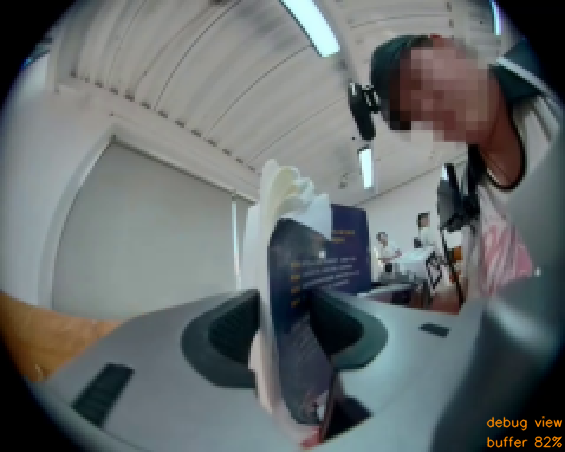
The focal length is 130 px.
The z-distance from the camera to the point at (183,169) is 1.26 m.
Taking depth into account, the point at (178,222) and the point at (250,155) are 1.27 m apart.
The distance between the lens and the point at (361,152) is 1.49 m.
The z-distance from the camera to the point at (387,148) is 1.74 m.
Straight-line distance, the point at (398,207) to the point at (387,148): 1.73 m.
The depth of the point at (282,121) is 1.36 m.
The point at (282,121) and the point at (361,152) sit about 1.09 m from each other.
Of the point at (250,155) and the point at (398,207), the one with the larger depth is the point at (398,207).
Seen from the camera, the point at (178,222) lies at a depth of 1.08 m.
